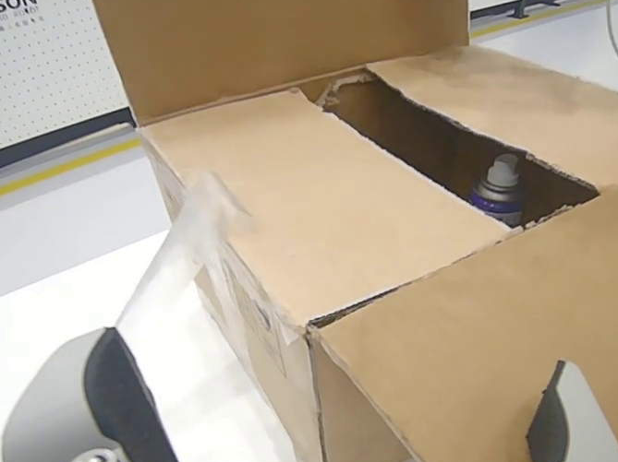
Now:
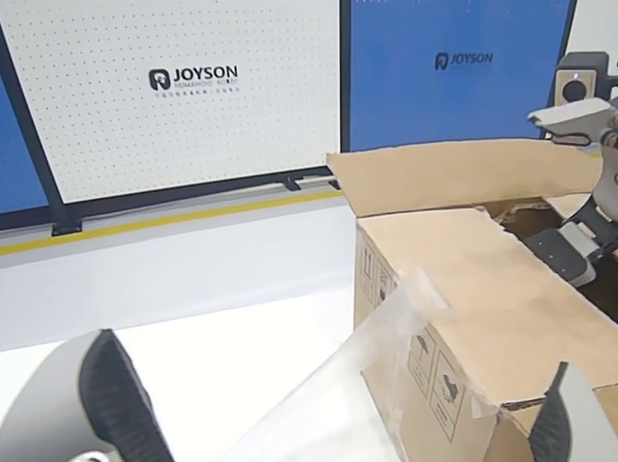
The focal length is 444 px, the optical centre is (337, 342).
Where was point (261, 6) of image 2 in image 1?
out of view
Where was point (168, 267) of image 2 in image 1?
[20, 246]
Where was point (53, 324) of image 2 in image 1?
out of view
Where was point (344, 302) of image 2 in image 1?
hidden
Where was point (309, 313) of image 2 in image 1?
[147, 263]
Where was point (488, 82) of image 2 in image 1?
out of view
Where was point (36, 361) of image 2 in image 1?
out of view
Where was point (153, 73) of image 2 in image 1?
out of view
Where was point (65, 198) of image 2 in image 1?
out of view
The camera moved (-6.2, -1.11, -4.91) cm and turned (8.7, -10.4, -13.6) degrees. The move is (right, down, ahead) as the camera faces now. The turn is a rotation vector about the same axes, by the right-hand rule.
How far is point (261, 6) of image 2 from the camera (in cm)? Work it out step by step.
Same point in image 1: out of view, so can't triangulate
Depth by eye ≈ 191.6 cm
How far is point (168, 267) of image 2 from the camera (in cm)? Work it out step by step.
Same point in image 1: (20, 246)
Lens distortion: too large to triangulate
Depth by eye ≈ 184.3 cm
